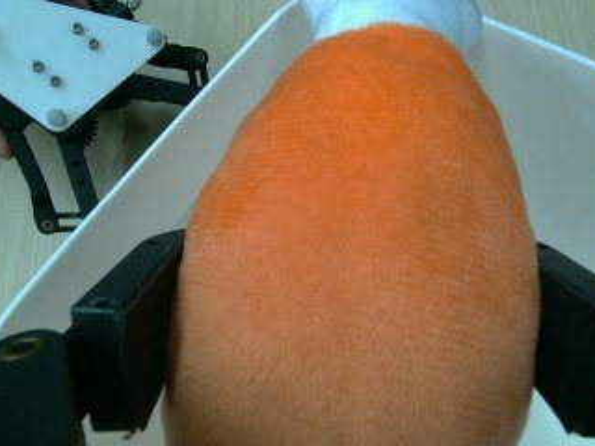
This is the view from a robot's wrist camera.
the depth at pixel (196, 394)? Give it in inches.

2.7 inches.

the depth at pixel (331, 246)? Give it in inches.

2.6 inches.

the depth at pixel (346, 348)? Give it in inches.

2.4 inches.

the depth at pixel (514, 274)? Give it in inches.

2.7 inches.

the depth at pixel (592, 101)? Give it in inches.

5.5 inches.

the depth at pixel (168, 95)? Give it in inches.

9.3 inches.

